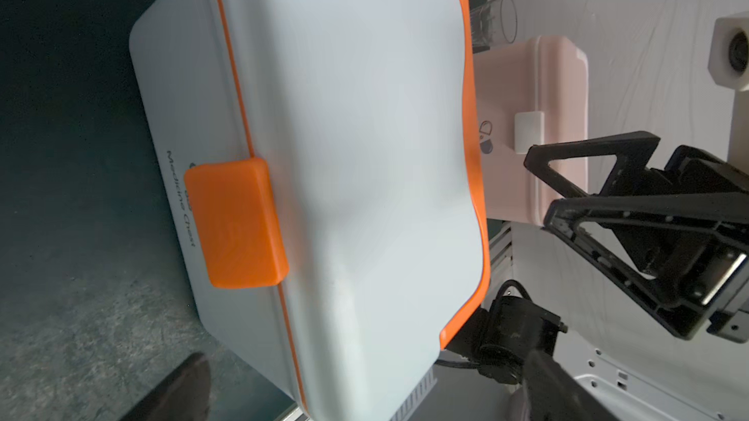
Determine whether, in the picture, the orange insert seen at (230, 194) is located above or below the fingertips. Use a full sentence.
In the picture, the orange insert seen at (230, 194) is above the fingertips.

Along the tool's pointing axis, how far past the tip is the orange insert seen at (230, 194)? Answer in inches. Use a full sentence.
Projected onto the approach axis, the distance from the fingertips to the orange insert seen at (230, 194) comes to 2 in.

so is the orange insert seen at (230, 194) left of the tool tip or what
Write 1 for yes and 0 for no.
1

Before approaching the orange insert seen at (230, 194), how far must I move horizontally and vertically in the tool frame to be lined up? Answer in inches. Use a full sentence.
The alignment correction needed for the orange insert seen at (230, 194) in the gripper's frame is 2 in to the left and 1 in up.

